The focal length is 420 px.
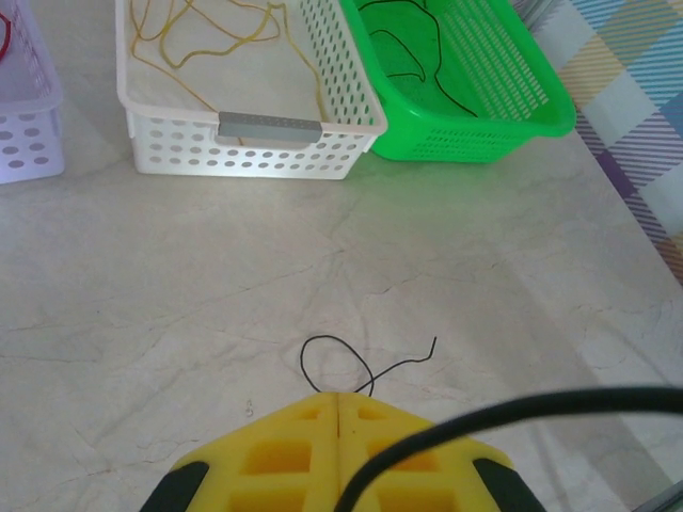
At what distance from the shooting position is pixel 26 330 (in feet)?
0.869

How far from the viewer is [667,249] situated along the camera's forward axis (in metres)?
0.636

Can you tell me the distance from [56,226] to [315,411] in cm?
30.2

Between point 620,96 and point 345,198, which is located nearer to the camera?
point 345,198

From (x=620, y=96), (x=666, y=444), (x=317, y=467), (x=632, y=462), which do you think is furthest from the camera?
(x=620, y=96)

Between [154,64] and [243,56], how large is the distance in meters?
0.098

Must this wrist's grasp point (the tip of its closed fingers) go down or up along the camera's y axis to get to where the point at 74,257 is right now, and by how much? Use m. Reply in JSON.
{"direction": "up", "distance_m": 0.035}

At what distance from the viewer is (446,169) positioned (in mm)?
493

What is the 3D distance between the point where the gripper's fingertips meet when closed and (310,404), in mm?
12

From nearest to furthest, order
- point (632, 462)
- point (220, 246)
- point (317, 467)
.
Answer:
point (317, 467)
point (220, 246)
point (632, 462)

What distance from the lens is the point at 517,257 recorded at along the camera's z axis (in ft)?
1.522

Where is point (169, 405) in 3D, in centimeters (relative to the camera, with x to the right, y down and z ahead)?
(-10.9, 9.7, 27.3)

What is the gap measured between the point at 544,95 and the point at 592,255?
20.4 centimetres

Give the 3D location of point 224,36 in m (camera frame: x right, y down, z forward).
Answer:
(-0.123, -0.244, 0.461)

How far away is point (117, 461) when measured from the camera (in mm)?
249

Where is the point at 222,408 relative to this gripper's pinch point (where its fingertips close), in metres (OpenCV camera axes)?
(-0.078, 0.067, 0.191)

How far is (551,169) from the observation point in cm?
57.7

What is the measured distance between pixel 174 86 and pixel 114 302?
22.4cm

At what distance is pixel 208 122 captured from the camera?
0.294 meters

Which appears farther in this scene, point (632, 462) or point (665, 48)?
point (665, 48)

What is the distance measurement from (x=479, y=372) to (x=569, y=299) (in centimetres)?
16.9

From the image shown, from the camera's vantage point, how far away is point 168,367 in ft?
0.932

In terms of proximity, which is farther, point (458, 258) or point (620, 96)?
point (620, 96)

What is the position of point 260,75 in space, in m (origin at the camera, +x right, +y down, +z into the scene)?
(-0.081, -0.198, 0.453)

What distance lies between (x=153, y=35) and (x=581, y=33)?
69.6cm

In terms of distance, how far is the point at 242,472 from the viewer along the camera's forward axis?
0.062m

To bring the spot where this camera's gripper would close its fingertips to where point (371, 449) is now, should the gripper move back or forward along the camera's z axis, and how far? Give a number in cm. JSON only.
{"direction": "back", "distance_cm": 2.4}
